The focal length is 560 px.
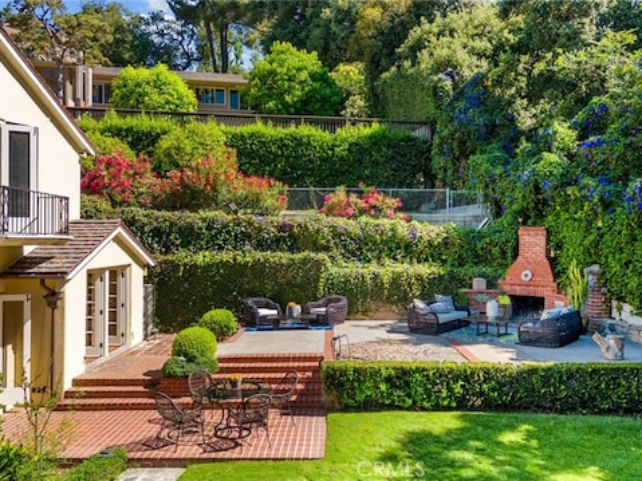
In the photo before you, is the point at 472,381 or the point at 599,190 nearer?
the point at 472,381

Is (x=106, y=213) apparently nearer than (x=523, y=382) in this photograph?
No

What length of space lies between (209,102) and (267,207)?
27.6m

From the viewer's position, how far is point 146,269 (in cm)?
1778

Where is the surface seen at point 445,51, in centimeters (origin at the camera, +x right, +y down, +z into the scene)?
(609, -922, 2682)

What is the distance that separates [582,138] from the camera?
18.9 metres

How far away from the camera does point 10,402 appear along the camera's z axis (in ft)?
39.4

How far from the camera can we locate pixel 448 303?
17623 mm

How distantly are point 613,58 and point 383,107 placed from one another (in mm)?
17198

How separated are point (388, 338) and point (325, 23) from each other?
30016 mm

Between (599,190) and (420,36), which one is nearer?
(599,190)

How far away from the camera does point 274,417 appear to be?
36.7 feet

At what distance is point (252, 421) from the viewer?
10.1 metres

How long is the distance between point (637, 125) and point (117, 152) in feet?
62.9

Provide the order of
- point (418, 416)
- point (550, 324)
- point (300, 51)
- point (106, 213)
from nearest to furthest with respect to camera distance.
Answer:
point (418, 416) → point (550, 324) → point (106, 213) → point (300, 51)

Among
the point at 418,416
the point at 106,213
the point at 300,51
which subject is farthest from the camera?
the point at 300,51

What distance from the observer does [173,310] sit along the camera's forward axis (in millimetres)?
18429

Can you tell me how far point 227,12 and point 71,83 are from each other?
44.3 ft

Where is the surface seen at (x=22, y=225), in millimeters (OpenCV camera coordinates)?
(-5936, -294, 11437)

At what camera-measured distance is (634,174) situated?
16145 millimetres

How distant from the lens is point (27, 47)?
38.6m

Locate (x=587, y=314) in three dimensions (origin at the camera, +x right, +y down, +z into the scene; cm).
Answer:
(799, 221, 1623)

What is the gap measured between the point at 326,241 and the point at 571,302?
854 cm
